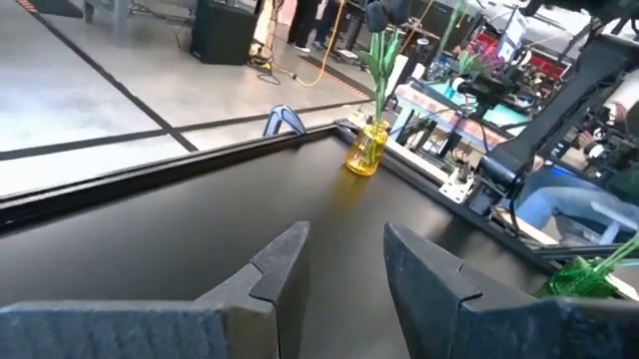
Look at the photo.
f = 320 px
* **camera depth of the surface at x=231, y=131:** 244.1 centimeters
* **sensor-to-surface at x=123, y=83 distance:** 241.8 centimeters
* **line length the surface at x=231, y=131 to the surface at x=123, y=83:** 89.0 centimeters
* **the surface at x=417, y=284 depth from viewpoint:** 7.8 centimeters
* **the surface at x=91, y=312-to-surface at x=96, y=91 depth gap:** 214.0 centimeters
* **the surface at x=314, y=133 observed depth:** 71.1 centimeters
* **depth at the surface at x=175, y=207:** 40.3 centimeters
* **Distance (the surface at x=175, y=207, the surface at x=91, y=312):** 40.1 centimeters
